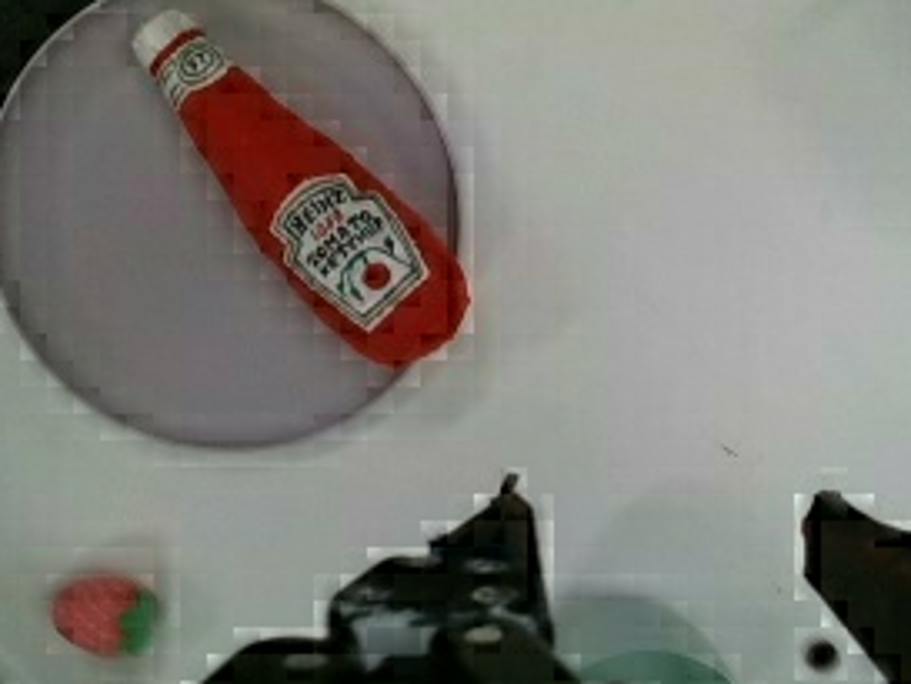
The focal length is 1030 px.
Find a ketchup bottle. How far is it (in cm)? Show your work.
Position in the image: (355, 248)
Opposite edges: (136, 33), (445, 342)
Size in pixels = √((445 - 136)² + (342 - 33)²) = 437 px
Physical size ≈ 21.6 cm
Depth = focal length · physical size / size in pixels = 1030 · 21.6 / 437 = 50.9 cm
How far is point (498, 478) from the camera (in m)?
0.54
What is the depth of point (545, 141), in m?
0.53
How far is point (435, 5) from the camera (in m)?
0.52
